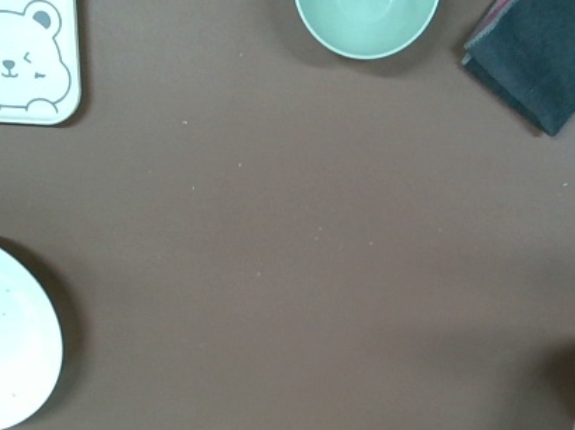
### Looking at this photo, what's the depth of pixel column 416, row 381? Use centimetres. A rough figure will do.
That's 57 centimetres.

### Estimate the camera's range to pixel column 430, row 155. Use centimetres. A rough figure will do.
Maybe 52 centimetres.

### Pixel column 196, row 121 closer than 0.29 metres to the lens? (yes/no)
No

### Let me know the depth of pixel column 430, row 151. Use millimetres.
Somewhere near 522 millimetres.

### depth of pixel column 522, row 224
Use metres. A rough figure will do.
0.53 metres.

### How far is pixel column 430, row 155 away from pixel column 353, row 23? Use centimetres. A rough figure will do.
Best guess: 14 centimetres.

